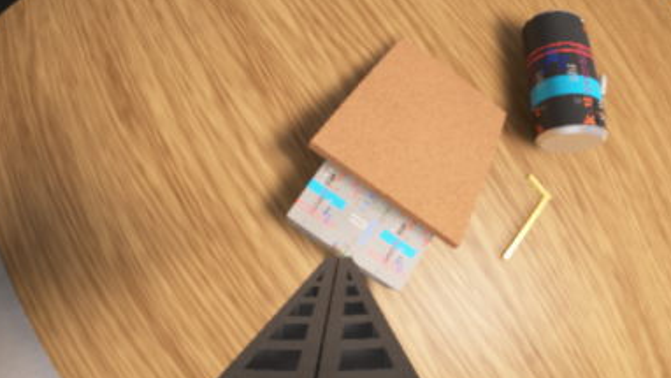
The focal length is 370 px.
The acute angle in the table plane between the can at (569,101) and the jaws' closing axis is 84°.
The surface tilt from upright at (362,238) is 90°.
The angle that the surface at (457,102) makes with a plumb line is 72°.
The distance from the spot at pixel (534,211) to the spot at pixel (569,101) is 10 cm.
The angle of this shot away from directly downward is 13°.
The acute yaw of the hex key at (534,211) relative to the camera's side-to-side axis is 46°.
